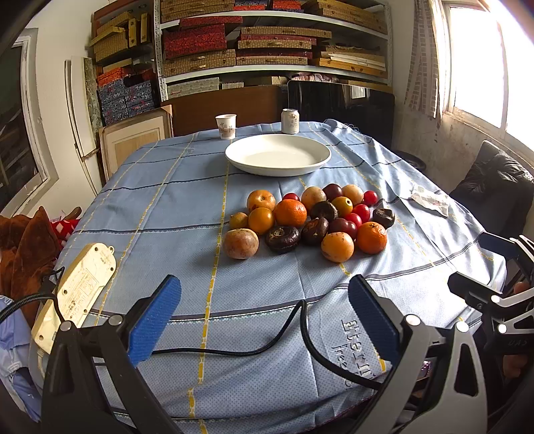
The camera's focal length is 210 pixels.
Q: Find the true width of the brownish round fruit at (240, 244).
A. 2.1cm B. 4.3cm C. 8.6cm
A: B
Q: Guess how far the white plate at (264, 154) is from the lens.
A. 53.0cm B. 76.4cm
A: A
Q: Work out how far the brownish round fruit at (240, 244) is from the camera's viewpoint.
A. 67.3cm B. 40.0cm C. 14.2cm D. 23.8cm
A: D
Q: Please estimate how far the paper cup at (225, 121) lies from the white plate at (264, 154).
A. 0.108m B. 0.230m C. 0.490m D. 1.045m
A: B
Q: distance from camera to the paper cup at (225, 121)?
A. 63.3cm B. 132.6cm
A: A
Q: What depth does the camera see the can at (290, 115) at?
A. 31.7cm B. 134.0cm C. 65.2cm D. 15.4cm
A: C
